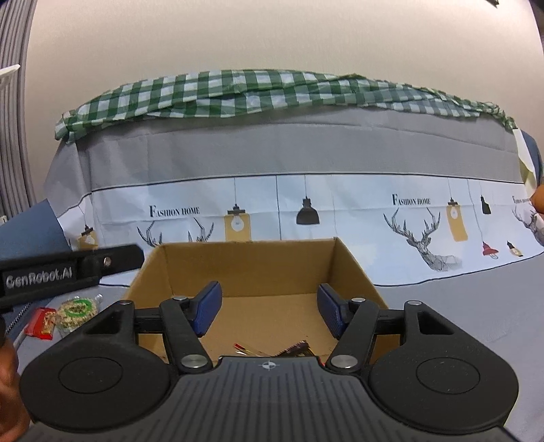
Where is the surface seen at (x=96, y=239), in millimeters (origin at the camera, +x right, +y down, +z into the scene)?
(-446, 27, 545)

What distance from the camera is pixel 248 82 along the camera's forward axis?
1.826 feet

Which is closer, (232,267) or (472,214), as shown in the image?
(232,267)

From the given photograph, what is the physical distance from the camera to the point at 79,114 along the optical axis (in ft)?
1.590

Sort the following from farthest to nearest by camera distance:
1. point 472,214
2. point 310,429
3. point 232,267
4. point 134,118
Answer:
point 472,214
point 134,118
point 232,267
point 310,429

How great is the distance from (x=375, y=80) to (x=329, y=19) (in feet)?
0.938

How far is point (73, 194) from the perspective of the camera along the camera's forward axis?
19.63 inches

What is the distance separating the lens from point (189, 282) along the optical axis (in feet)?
1.301

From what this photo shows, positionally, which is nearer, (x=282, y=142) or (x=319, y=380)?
(x=319, y=380)

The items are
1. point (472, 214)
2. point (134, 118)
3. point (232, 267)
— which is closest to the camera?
point (232, 267)

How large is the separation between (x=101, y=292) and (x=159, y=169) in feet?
1.051

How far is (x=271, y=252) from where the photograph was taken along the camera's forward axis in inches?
15.00

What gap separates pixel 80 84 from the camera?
0.596m

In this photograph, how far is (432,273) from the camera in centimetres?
48.9

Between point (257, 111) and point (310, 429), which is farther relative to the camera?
point (257, 111)

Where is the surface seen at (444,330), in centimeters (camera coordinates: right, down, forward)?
(5.8, 3.4, 6.5)

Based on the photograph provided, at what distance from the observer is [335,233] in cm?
59.8

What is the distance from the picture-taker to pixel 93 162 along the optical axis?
0.536 metres

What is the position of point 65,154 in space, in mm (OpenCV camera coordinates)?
(-553, -200, 499)

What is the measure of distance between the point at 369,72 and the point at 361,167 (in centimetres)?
36.6

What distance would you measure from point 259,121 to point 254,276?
0.376 metres

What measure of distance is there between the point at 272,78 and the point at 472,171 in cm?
69.8

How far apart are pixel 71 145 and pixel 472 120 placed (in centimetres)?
125.3
